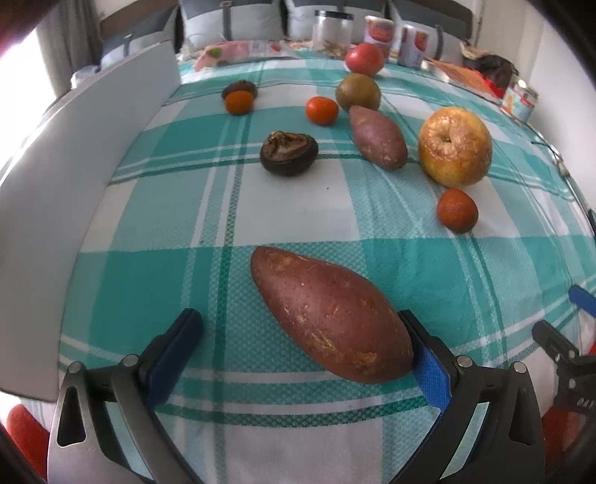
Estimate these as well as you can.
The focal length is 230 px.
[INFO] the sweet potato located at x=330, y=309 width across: 3.7cm.
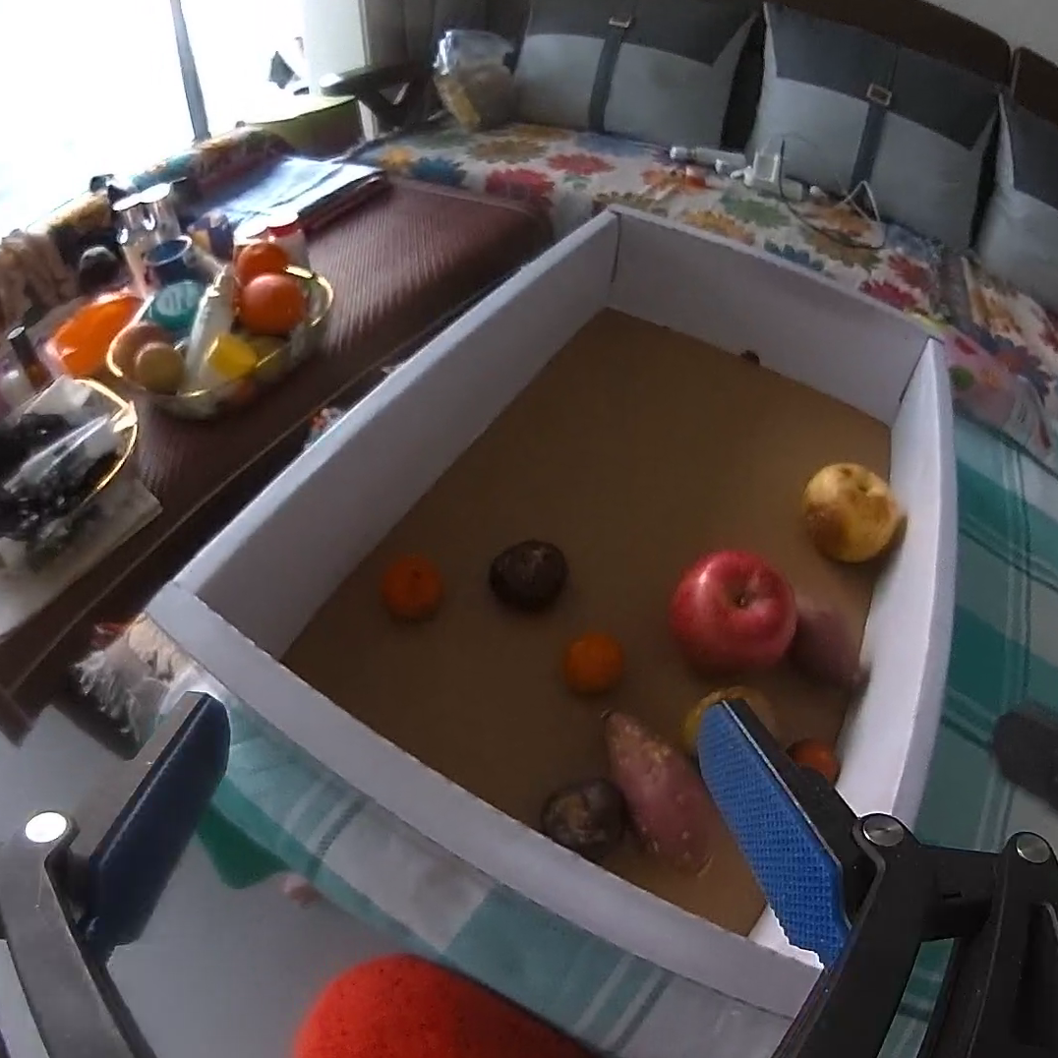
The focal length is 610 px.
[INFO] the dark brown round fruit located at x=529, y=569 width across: 4.2cm.
